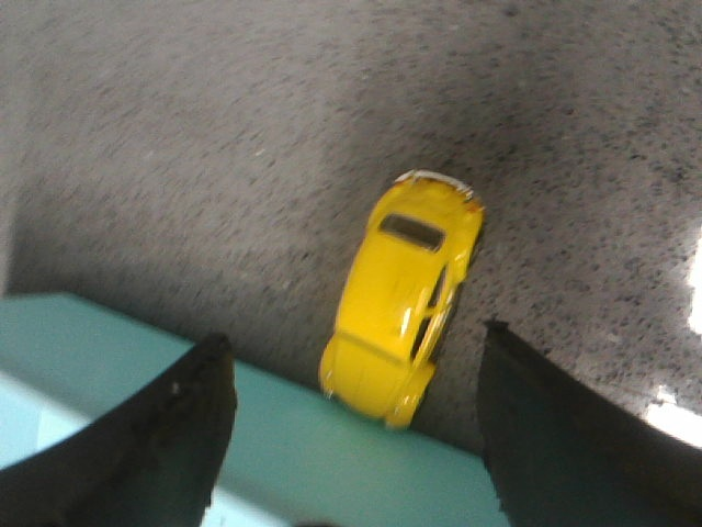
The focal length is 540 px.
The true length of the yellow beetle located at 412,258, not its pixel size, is 4.1 inches.
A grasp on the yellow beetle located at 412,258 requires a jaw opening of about 1.7 inches.
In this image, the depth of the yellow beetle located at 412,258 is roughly 8.0 inches.
